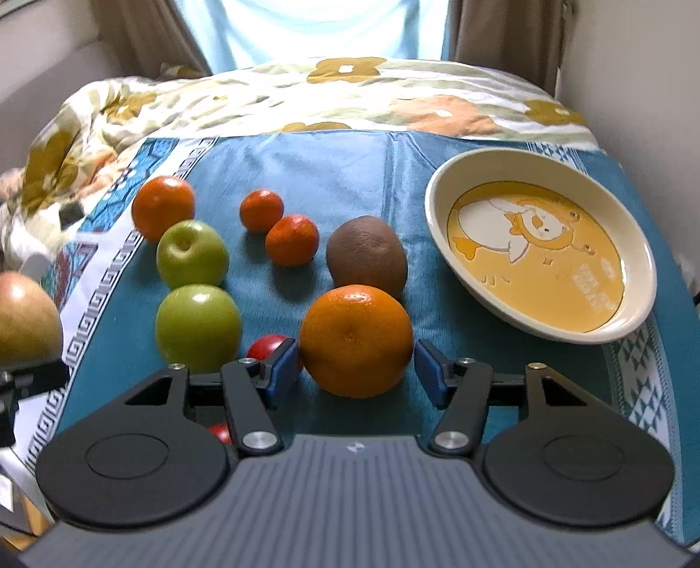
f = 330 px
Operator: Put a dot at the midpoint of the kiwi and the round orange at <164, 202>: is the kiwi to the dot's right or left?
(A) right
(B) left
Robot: (A)
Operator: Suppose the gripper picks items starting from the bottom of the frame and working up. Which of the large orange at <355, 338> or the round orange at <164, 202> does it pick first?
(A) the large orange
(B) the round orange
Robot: (A)
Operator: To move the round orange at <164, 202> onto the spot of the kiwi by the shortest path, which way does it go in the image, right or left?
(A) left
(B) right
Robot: (B)
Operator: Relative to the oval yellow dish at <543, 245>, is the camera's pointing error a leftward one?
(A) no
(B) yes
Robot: (B)
